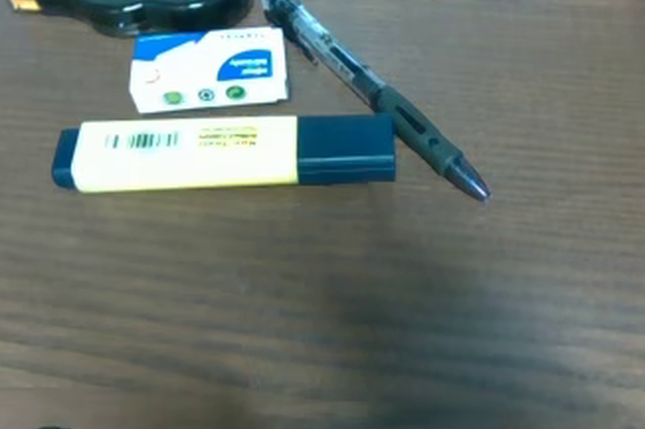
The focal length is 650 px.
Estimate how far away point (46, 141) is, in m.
0.234
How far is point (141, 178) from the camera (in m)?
0.214
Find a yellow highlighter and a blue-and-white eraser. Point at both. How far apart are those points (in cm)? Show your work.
Yellow highlighter: at (220, 153), depth ≈ 21.5 cm
Blue-and-white eraser: at (204, 70), depth ≈ 23.3 cm
Difference in the image plane ≈ 3.4 cm
Depth difference = 23.3 - 21.5 = 1.8 cm
Distance = √(difference in the image plane² + depth difference²) = √(3.4² + 1.8²) = 3.8 cm
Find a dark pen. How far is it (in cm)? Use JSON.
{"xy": [368, 80], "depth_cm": 24.3}
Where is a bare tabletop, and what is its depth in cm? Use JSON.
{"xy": [327, 337], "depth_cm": 19.9}
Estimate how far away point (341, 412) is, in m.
0.187
